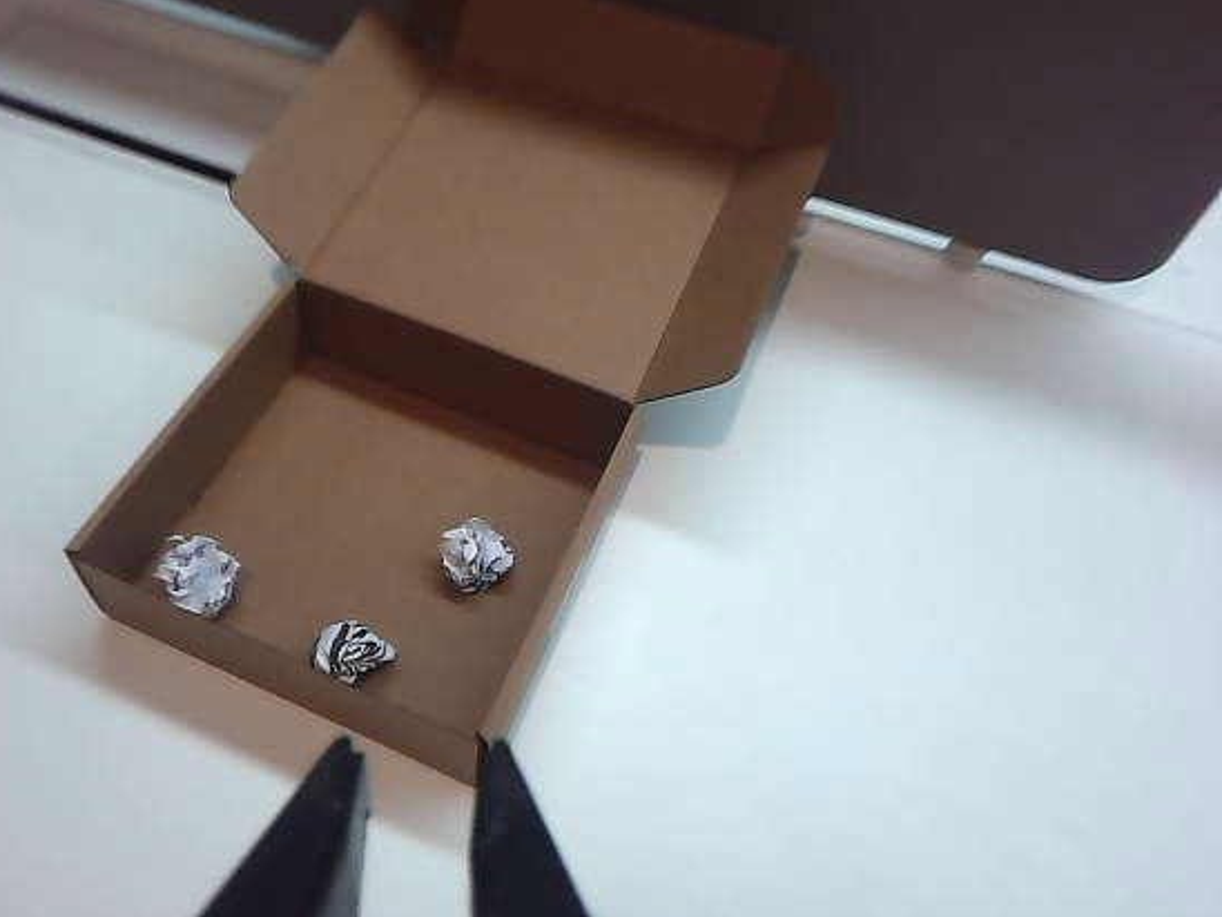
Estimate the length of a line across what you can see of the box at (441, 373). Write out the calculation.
Actual size ≈ 41.2 cm
Edge pixels: (293, 699), (610, 5)
Size in the image = √((610 − 293)² + (699 − 5)²) = 763 px
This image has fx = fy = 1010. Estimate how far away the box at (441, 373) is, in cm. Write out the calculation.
Distance = focal length × actual size ÷ size in the image = 1010 × 41.2 ÷ 763 = 54.5 cm
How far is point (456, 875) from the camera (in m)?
0.425
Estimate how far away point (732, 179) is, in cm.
57.2
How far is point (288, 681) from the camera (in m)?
0.439
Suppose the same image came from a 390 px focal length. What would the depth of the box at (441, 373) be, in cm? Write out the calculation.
Distance = focal length × actual size ÷ size in the image = 390 × 41.2 ÷ 763 = 21.1 cm
